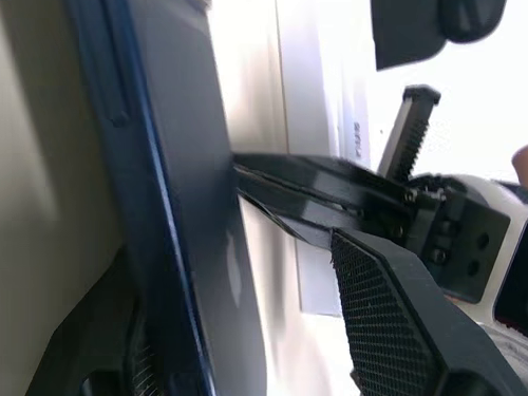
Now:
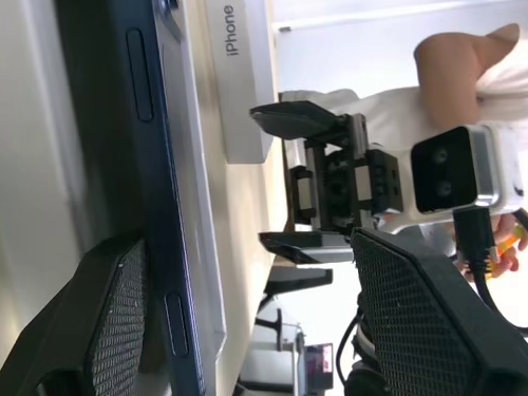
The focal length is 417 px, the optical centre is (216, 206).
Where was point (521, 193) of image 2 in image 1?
out of view
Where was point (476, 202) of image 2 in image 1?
out of view
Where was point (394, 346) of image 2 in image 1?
on the gripper
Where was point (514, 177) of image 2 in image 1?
out of view
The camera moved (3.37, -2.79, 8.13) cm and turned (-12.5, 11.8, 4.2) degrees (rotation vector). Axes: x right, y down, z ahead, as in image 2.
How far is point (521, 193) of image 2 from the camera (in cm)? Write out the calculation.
Match in image 1: out of view, so can't triangulate
Depth ≈ 20.2 cm
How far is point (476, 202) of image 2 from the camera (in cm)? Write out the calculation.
Match in image 1: out of view, so can't triangulate
Depth ≈ 20.0 cm
